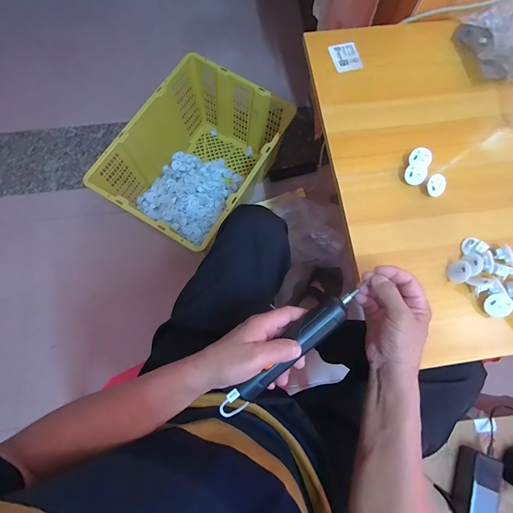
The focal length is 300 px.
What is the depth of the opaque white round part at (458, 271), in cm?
43.1
